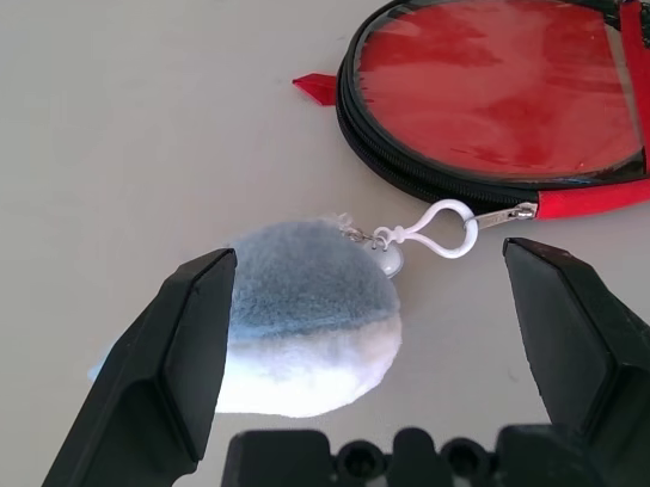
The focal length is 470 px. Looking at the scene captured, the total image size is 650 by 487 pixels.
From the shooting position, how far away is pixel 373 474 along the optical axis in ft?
0.20

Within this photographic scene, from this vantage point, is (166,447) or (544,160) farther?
(544,160)

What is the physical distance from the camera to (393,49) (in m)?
0.29

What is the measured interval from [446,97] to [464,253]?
0.10 metres

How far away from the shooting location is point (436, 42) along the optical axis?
29.8cm

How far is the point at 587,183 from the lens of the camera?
0.23 meters

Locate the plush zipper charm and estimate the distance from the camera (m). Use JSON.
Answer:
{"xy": [306, 313], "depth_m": 0.131}

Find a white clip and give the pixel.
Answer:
[441, 226]

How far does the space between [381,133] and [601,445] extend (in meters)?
0.19

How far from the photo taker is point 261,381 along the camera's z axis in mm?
129

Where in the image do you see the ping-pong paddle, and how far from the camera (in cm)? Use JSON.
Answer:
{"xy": [491, 80], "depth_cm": 27.9}

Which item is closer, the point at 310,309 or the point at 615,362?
the point at 615,362

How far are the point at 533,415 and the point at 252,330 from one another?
12.6 cm

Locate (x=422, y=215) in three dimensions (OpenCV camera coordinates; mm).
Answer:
(50, -15, 243)

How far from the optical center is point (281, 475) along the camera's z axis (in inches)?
2.33

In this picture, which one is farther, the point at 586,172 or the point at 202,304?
the point at 586,172

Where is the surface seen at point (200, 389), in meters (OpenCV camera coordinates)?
(-0.024, 0.029, 0.093)

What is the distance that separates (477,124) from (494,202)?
0.06 m

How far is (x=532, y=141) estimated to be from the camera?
0.25 meters

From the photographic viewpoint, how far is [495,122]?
0.852 ft
